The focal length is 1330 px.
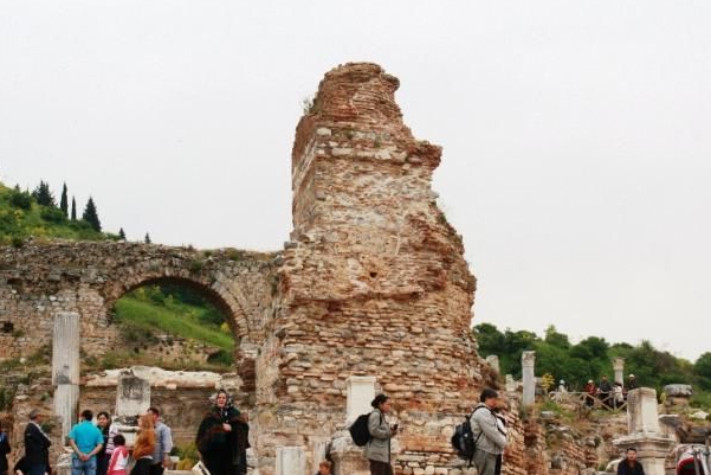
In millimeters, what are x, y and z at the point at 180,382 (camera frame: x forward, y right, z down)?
(30713, -4029, 3321)

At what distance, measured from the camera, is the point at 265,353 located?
23.0 meters

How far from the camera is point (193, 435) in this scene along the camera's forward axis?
1162 inches

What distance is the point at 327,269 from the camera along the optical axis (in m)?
22.2

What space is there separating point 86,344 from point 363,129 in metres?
13.7

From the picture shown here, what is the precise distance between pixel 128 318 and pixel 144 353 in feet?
24.0

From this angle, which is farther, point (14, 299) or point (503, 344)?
point (503, 344)

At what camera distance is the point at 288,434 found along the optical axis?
2045cm

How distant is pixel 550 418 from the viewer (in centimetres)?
2961

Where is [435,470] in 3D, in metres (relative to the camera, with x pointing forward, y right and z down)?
(19.69, 1.19, 3.44)

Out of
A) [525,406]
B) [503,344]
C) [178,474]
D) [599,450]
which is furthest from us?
[503,344]

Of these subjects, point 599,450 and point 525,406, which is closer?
point 525,406

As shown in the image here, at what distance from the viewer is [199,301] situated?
5986 cm

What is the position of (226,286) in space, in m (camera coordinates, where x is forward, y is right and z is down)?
(34.96, -3.38, 1.27)

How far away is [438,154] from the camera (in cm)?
2356

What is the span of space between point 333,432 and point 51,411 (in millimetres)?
10444

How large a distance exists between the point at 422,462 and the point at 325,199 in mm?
5169

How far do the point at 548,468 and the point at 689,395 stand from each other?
13669 millimetres

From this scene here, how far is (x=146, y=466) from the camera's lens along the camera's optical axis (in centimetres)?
1446

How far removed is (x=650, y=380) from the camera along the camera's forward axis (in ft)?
192

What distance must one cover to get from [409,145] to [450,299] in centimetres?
279

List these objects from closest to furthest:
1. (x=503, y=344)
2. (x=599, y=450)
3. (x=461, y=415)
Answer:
(x=461, y=415)
(x=599, y=450)
(x=503, y=344)

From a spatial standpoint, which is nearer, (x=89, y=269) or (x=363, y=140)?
(x=363, y=140)
